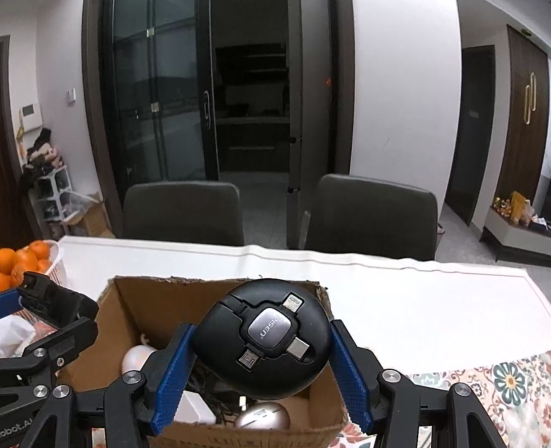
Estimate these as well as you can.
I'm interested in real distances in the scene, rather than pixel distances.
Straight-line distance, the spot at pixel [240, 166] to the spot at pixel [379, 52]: 245.3 centimetres.
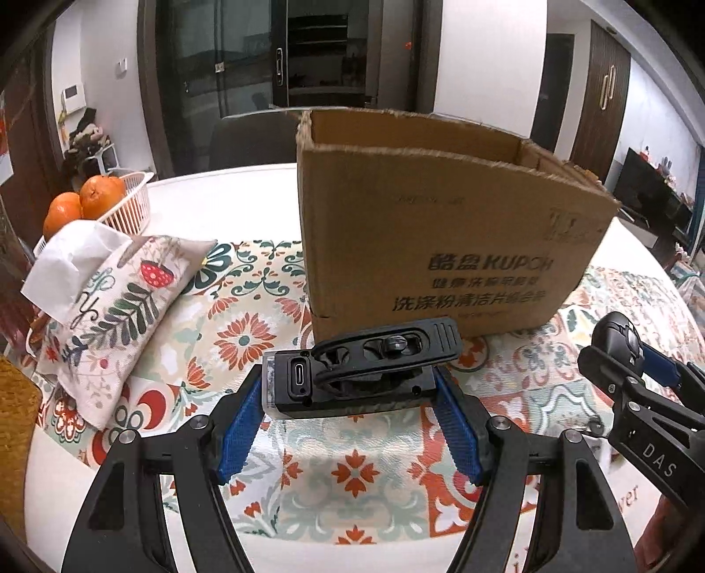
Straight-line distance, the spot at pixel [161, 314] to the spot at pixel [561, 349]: 37.9 centimetres.
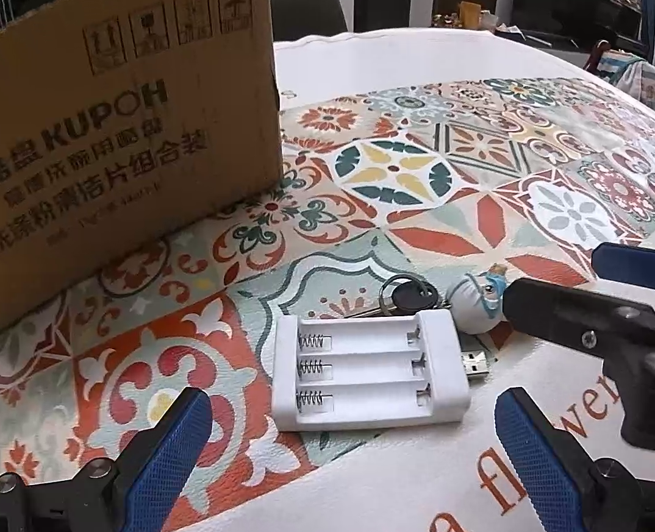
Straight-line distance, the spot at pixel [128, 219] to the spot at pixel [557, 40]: 376.8 centimetres.
